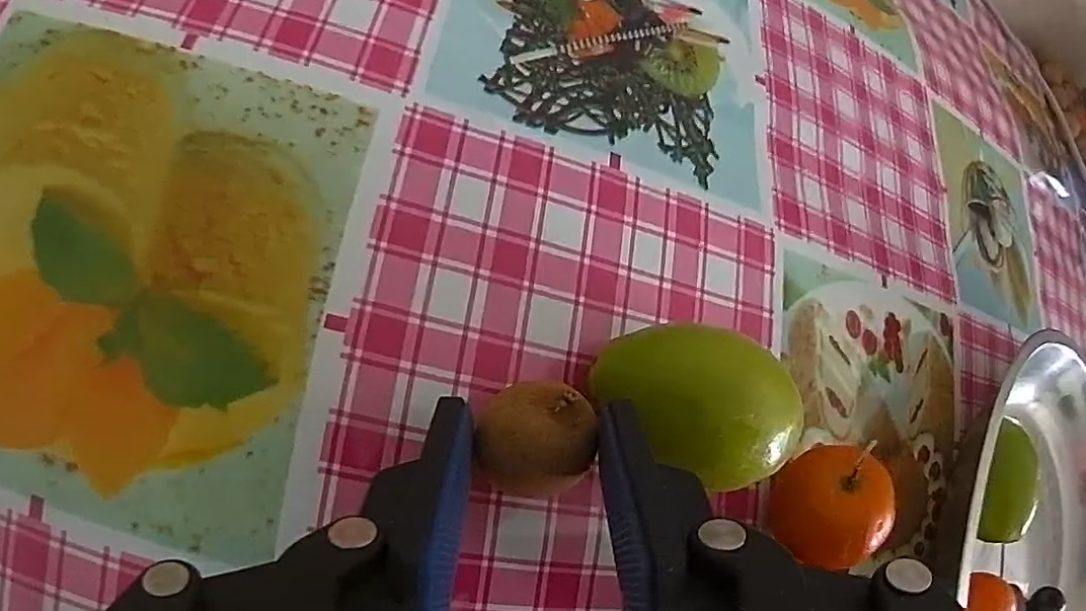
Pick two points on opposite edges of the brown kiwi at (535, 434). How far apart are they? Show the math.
True span ≈ 2.5 cm
Endpoints: (535, 380), (535, 498)
Span in the image = 498 − 380 = 118 px
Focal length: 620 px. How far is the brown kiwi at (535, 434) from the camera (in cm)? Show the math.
Distance = focal length × true span / span in the image = 620 × 2.5 / 118 = 13.1 cm
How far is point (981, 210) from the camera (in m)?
0.270
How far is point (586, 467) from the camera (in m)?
0.124
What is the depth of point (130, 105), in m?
0.128
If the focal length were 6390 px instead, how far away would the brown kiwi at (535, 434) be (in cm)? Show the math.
Distance = focal length × true span / span in the image = 6390 × 2.5 / 118 = 135.4 cm
